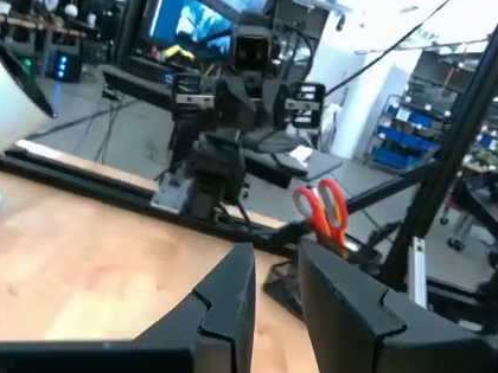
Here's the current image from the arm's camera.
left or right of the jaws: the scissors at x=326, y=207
right
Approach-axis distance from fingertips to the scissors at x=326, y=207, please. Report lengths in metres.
0.401
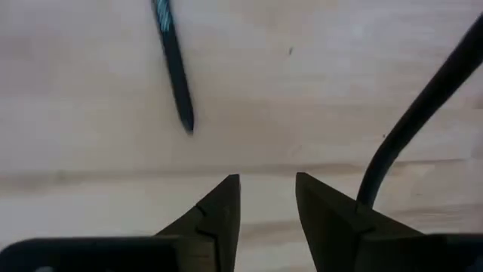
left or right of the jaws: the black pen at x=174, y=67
left
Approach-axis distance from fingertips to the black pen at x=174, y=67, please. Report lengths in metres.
0.060
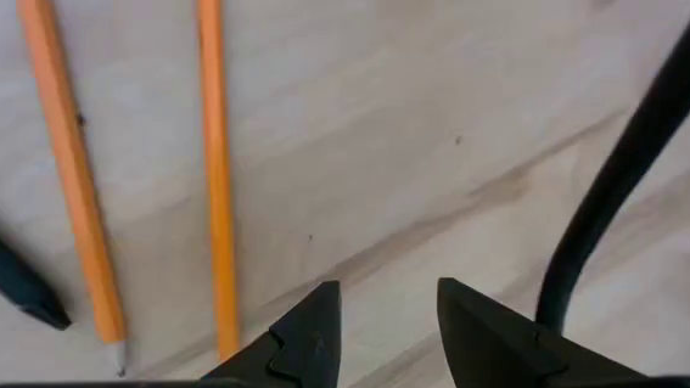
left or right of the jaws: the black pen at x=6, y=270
left
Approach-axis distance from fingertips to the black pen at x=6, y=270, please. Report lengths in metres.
0.009
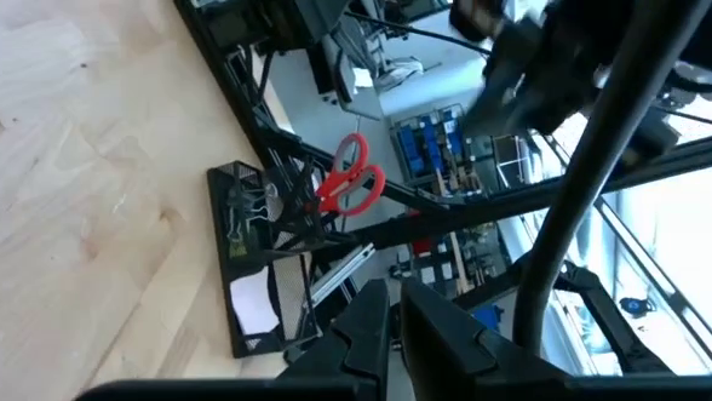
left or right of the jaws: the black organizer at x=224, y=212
left
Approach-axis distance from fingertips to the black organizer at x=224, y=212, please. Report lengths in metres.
0.302
